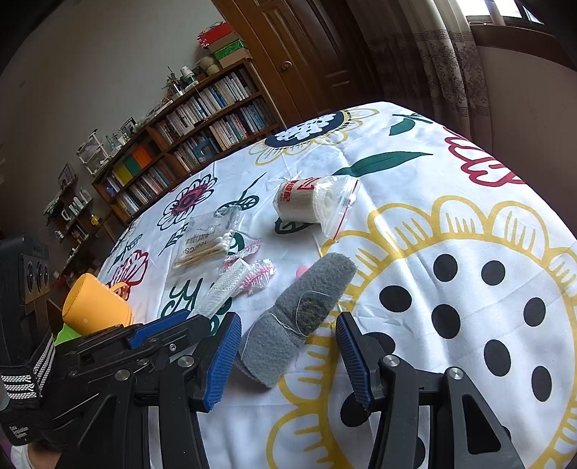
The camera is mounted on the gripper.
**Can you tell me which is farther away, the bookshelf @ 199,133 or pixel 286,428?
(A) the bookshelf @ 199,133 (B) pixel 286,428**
(A) the bookshelf @ 199,133

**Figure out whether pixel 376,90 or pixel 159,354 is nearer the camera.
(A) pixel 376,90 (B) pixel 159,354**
(B) pixel 159,354

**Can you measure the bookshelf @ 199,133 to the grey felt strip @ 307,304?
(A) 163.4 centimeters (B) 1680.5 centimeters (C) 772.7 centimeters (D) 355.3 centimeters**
(A) 163.4 centimeters

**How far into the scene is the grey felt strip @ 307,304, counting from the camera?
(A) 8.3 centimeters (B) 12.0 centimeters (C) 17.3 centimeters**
(B) 12.0 centimeters

